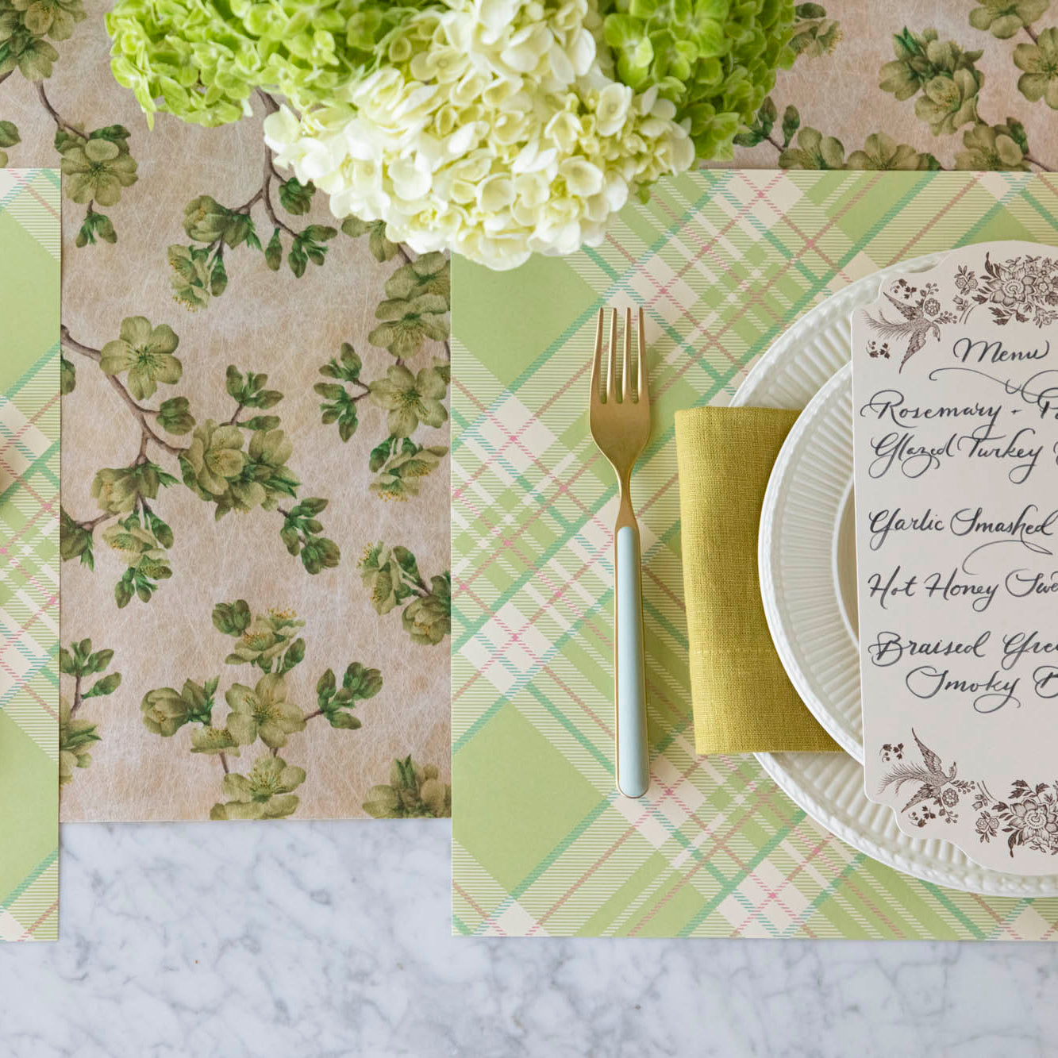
Depth estimate for the fork tine @ (x=642, y=362), please.
(A) 63 centimetres (B) 117 centimetres

A

how long is the gold fork @ (x=622, y=453) actually, not in the image
(A) 45 centimetres (B) 20 centimetres (C) 30 centimetres

B

The gold fork @ (x=622, y=453) — depth?
(A) 42 centimetres (B) 63 centimetres

B

Which thing is bigger actually, the light blue fork handle @ (x=631, y=667) or the fork tine @ (x=642, y=362)?
(A) the fork tine (B) the light blue fork handle

B

